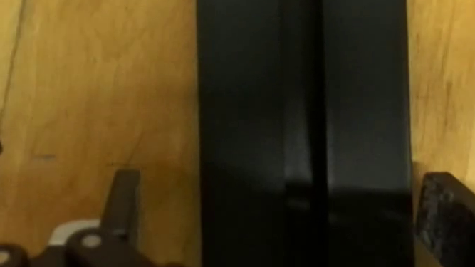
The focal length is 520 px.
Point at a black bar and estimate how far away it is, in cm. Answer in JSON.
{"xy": [239, 58], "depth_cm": 15.8}
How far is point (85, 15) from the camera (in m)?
0.173
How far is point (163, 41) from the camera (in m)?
0.172
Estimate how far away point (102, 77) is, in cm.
17.2
